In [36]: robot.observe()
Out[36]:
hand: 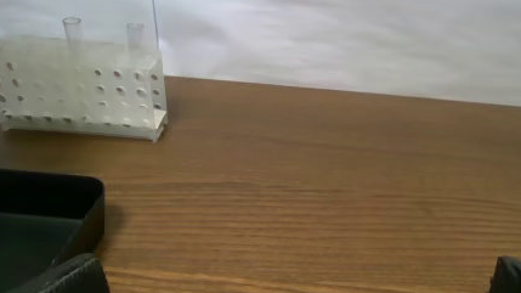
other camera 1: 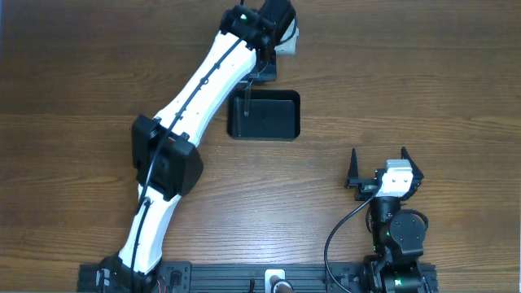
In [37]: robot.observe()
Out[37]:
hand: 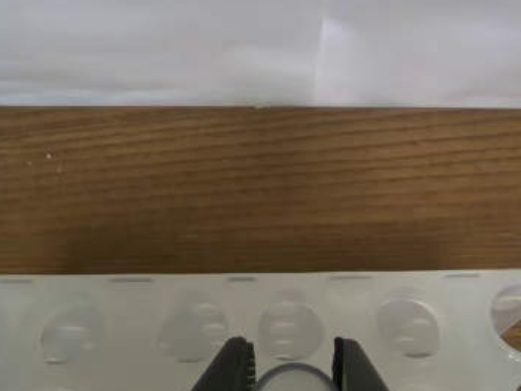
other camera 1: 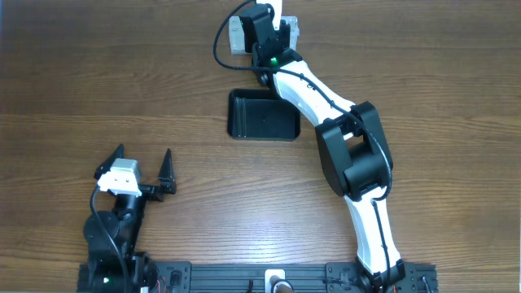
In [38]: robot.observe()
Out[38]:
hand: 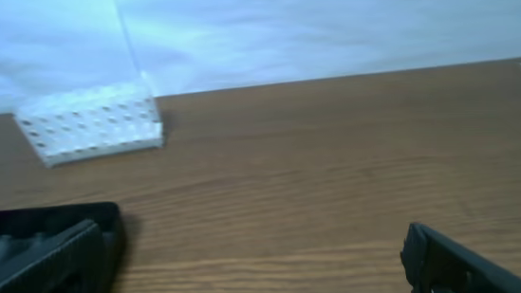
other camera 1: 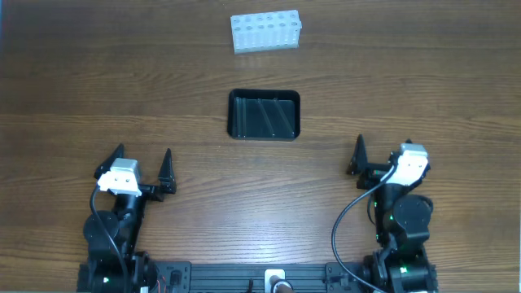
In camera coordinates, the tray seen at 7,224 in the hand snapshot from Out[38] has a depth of 0.33 meters.
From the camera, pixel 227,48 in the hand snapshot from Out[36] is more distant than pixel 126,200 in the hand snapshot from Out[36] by 0.23 meters.
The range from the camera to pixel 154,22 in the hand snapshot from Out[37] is 0.25 meters.
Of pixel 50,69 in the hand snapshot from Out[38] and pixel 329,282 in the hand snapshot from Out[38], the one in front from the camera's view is pixel 329,282 in the hand snapshot from Out[38].
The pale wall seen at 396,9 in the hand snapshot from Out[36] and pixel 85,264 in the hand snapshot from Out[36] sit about 0.56 meters from each other.
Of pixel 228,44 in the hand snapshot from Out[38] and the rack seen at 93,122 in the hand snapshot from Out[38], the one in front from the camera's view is the rack seen at 93,122 in the hand snapshot from Out[38].
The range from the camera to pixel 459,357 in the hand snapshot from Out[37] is 0.12 meters.
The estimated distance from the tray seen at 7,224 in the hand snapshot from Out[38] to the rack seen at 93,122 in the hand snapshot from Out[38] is 0.16 meters.
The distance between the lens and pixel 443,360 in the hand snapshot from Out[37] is 0.12 meters.
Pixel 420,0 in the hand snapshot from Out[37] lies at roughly 0.23 meters from the camera.
